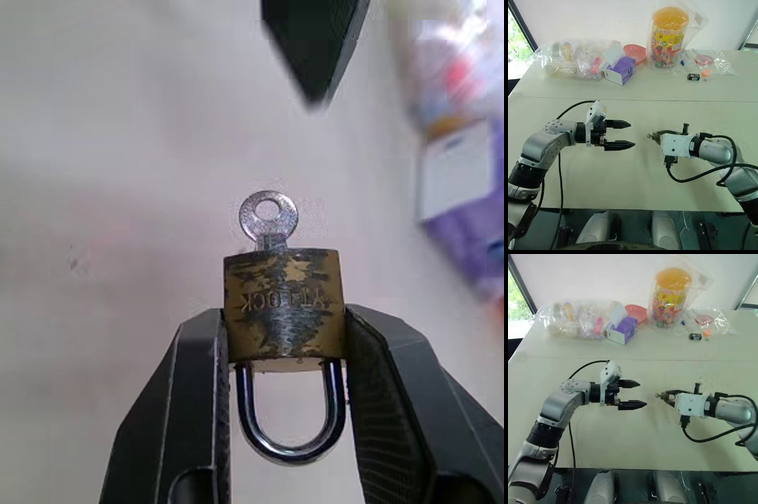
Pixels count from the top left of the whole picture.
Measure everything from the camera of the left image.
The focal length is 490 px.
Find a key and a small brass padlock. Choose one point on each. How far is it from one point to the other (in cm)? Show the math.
Key: at (265, 222), depth ~ 10.5 cm
Small brass padlock: at (282, 320), depth ~ 9.2 cm
Difference in the image plane ~ 2.0 cm
Depth difference = 10.5 - 9.2 = 1.3 cm
Total distance = sqrt(difference in the image plane**2 + depth difference**2) = sqrt(2.0**2 + 1.3**2) = 2.4 cm
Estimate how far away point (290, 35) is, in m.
0.124
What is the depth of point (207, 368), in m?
0.074
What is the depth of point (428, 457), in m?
0.059
